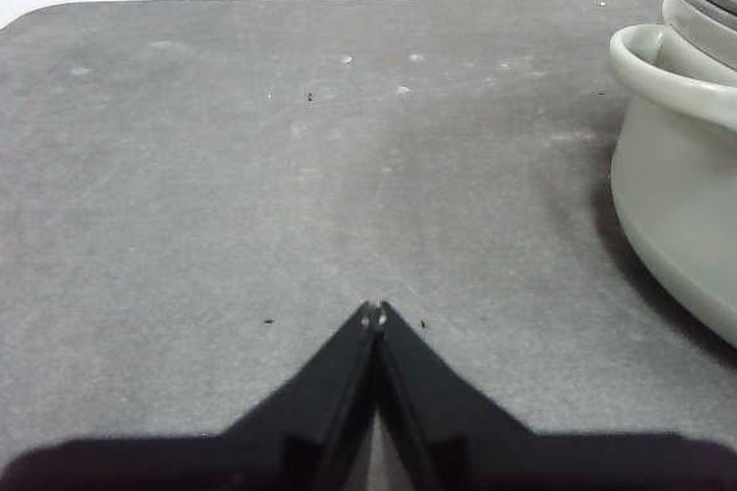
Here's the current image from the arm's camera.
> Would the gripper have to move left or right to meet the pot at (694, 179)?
Right
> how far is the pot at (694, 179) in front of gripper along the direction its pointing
11.5 centimeters
